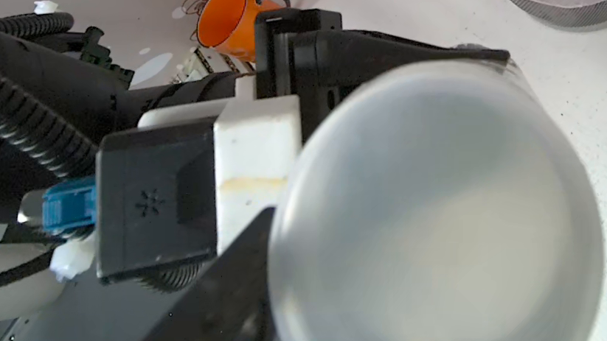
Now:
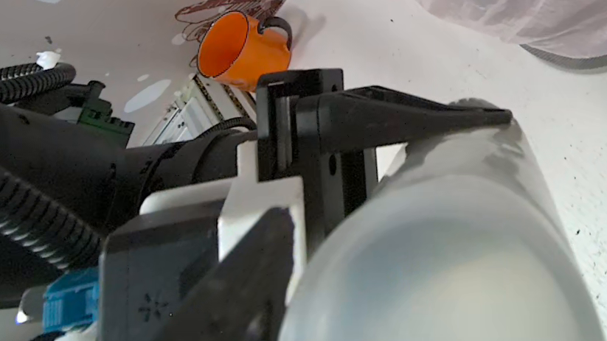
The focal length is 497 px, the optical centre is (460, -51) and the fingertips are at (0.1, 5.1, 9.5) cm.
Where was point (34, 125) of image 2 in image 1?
[33, 53]
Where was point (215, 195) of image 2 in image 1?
[212, 112]
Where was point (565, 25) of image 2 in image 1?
out of view
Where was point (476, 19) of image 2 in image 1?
out of view
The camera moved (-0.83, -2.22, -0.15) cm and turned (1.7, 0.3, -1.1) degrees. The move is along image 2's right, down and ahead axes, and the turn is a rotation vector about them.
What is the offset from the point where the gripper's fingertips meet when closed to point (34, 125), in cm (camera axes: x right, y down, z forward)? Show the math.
In image 1: (33, 53)
Lens distortion: small
Without the rotation = (33, 53) rotated by (-1.7, -0.3, 1.1) degrees = (24, 61)
Shift in y = 61 − 125 = -64 px
Pixels from centre = 61 − (-51) = 112 px
Depth = (focal length × move down − pixels from centre × move ahead) / shift = (497 × (-2.22) − 112 × (-0.15)) / (-64) = (-1103.34 − (-16.8)) / (-64) = -1086.54 / (-64) = 17.0 cm
Right of the camera ≈ -14.7 cm
Down from the camera ≈ 5.6 cm
Offset = (right, down, depth) − fingertips = (-14.7, 5.6, 17.0) − (0.1, 5.1, 9.5) = (-14.8, 0.5, 7.5) cm
Would the fingertips close on that exact spot? no
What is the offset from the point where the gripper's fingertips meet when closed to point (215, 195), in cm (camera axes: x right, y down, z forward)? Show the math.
In image 1: (212, 112)
Lens distortion: small, but non-square pixels can throw off triangulation
Depth ≈ 14.4 cm
Right of the camera ≈ -7.1 cm
Down from the camera ≈ 6.7 cm
Offset = (right, down, depth) − fingertips = (-7.1, 6.7, 14.4) − (0.1, 5.1, 9.5) = (-7.2, 1.6, 4.9) cm
Would the fingertips close on that exact spot? no
